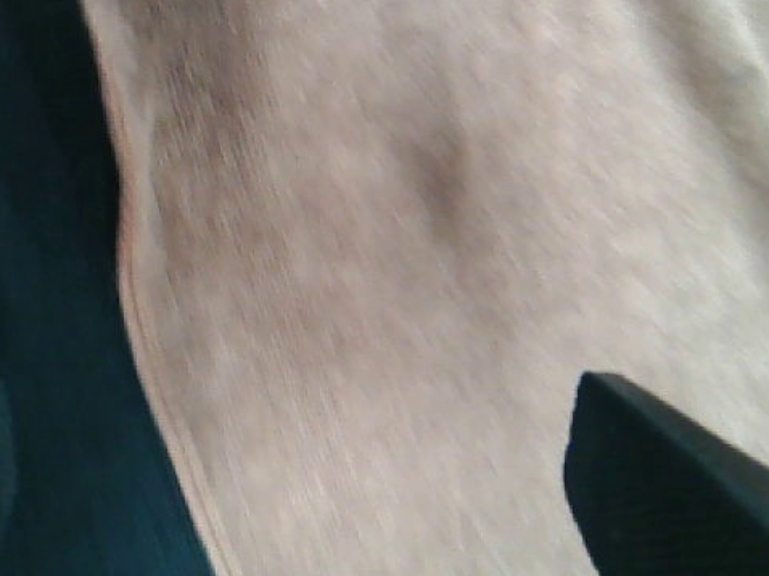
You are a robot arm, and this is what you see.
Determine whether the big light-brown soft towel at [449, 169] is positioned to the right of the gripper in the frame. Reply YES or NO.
YES
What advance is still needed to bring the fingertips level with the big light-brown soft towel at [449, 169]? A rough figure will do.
0.05 m
